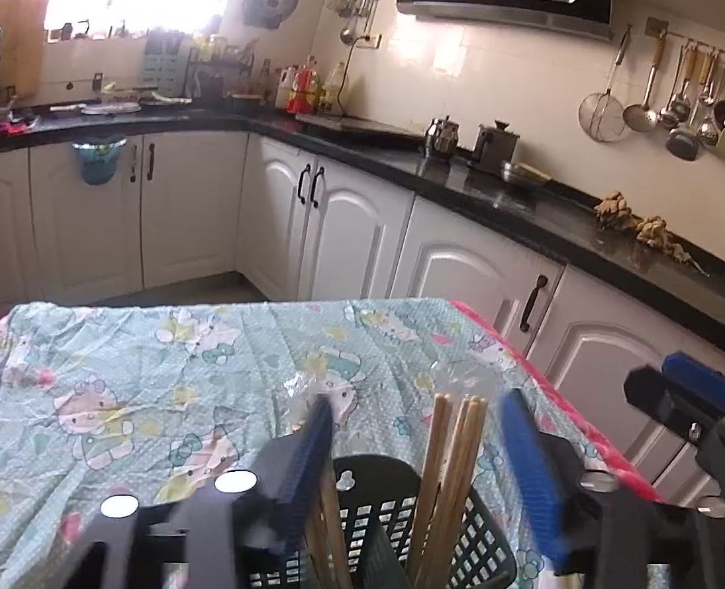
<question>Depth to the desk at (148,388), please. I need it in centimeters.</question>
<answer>About 41.0 centimeters</answer>
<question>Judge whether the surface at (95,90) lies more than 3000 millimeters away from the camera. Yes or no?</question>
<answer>No</answer>
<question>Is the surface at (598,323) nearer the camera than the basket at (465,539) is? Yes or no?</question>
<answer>No</answer>
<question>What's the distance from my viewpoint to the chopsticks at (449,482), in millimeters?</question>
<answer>About 231 millimeters</answer>
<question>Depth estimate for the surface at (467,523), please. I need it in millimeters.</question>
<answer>About 236 millimeters</answer>
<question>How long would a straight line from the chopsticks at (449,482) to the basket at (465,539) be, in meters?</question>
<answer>About 0.057 meters</answer>
